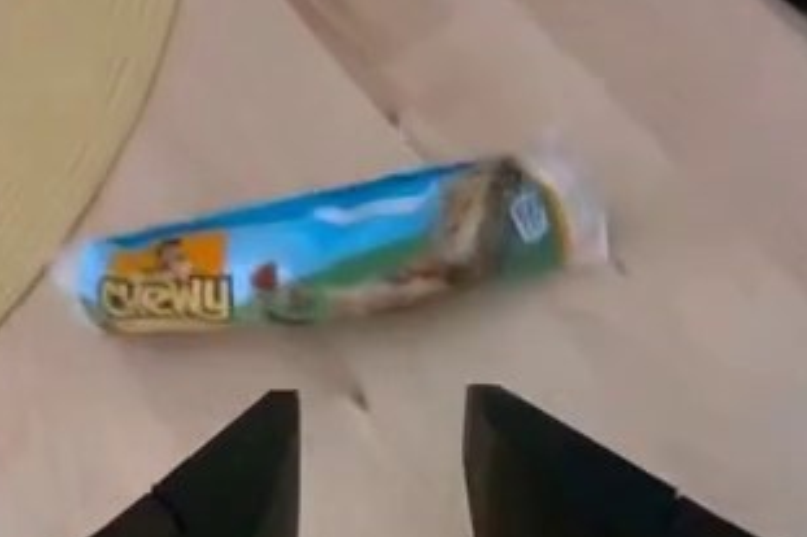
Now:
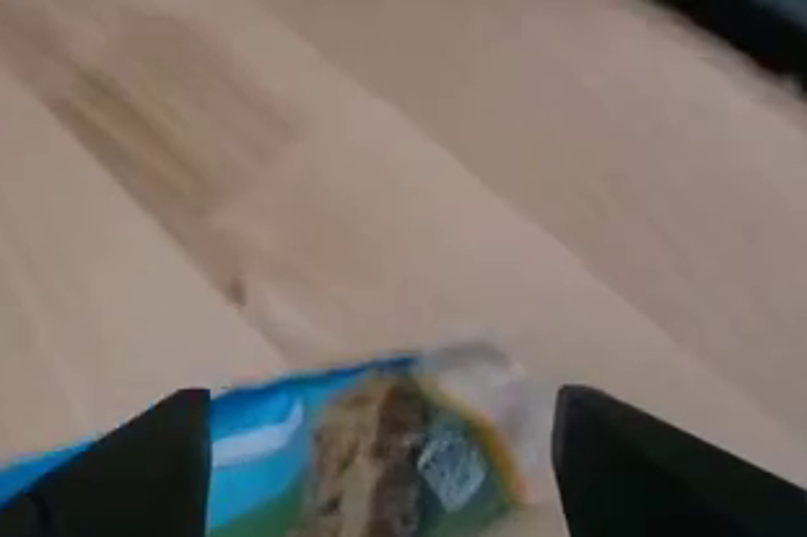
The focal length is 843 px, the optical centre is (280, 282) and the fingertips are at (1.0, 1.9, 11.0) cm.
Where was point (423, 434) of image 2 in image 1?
[515, 190]
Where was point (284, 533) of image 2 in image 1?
[418, 252]
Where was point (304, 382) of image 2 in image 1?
[439, 171]
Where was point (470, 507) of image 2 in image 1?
[538, 246]
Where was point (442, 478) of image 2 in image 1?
[523, 219]
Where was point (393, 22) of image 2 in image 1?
out of view
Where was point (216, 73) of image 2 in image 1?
out of view
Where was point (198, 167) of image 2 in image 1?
[374, 32]
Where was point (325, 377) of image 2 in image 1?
[453, 168]
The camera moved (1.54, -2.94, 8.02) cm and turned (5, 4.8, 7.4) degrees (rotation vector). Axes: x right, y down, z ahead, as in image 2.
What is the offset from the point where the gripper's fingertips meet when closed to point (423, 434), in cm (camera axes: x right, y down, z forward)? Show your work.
In image 1: (515, 190)
Lens distortion: small
With the camera's turn undone = (515, 190) rotated by (-5, -4.8, -7.4) degrees = (431, 241)
Shift in y = 241 − 434 = -193 px
Pixels from centre = 241 − 282 = -41 px
Depth = (focal length × move down − pixels from centre × move ahead) ÷ shift = (843 × (-2.94) − (-41) × 8.02) ÷ (-193) = (-2478.42 − (-328.82)) ÷ (-193) = -2149.6 ÷ (-193) = 11.1 cm
Right of the camera = (x − centre x) × depth ÷ focal length = (423 − 280) × 11.1 ÷ 843 = 1.9 cm
Down from the camera = (y − centre y) × depth ÷ focal length = (434 − 282) × 11.1 ÷ 843 = 2.0 cm
Offset = (right, down, depth) − fingertips = (1.9, 2.0, 11.1) − (1.0, 1.9, 11.0) = (0.9, 0.1, 0.1) cm
Between the fingers? yes
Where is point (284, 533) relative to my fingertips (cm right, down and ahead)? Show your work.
In image 1: (418, 252)
Lens distortion: small
With the camera's turn undone = (418, 252) rotated by (-5, -4.8, -7.4) degrees = (346, 313)
Shift in y = 313 − 533 = -220 px
Pixels from centre = 313 − 282 = 31 px
Depth = (focal length × move down − pixels from centre × move ahead) ÷ shift = (843 × (-2.94) − 31 × 8.02) ÷ (-220) = (-2478.42 − 248.62) ÷ (-220) = -2727.04 ÷ (-220) = 12.4 cm
Right of the camera = (x − centre x) × depth ÷ focal length = (284 − 280) × 12.4 ÷ 843 = 0.1 cm
Down from the camera = (y − centre y) × depth ÷ focal length = (533 − 282) × 12.4 ÷ 843 = 3.7 cm
Offset = (right, down, depth) − fingertips = (0.1, 3.7, 12.4) − (1.0, 1.9, 11.0) = (-0.9, 1.8, 1.4) cm
Between the fingers? no
